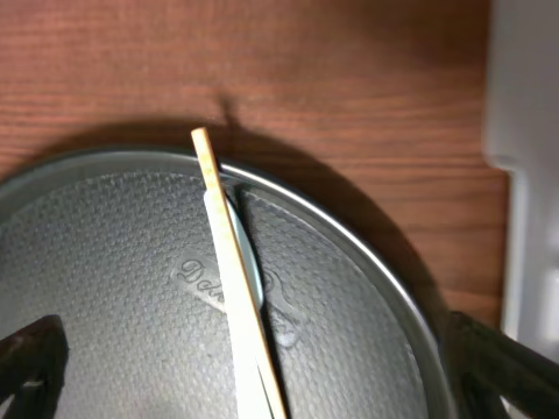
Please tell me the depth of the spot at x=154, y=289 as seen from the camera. about 9.0 in
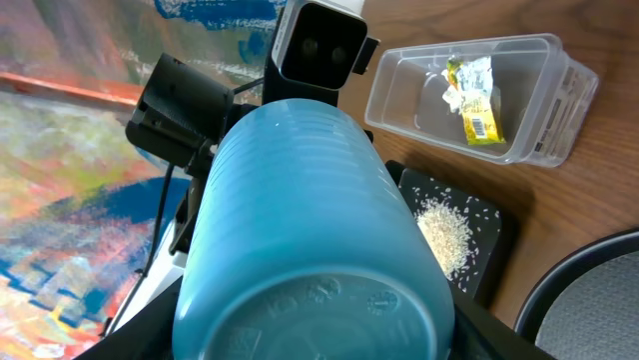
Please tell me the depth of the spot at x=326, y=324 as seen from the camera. about 2.8 in
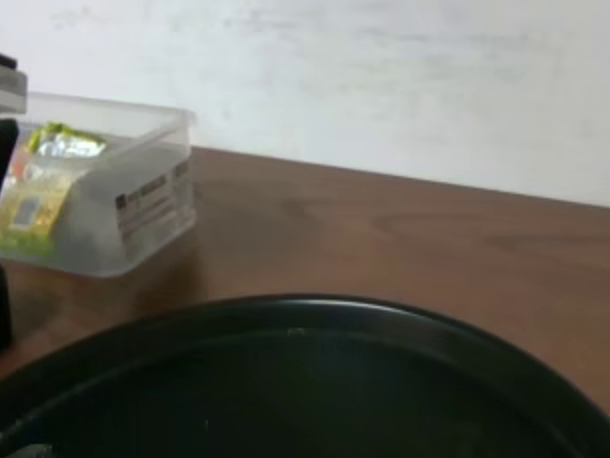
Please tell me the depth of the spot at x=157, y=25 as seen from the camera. about 29.0 in
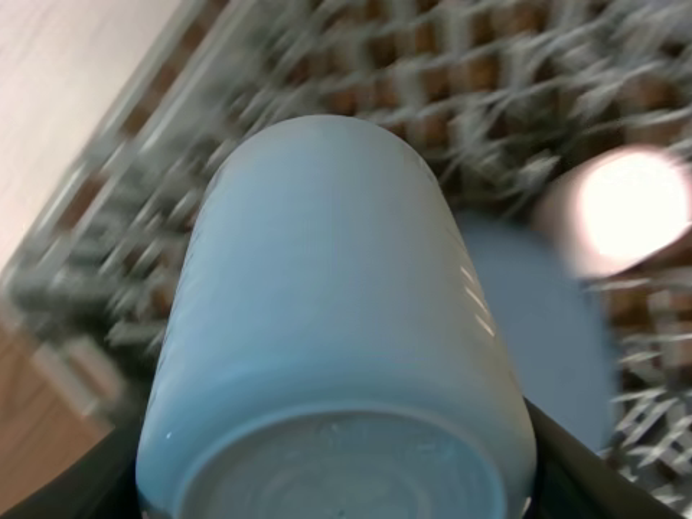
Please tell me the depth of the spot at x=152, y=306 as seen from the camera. about 16.9 in
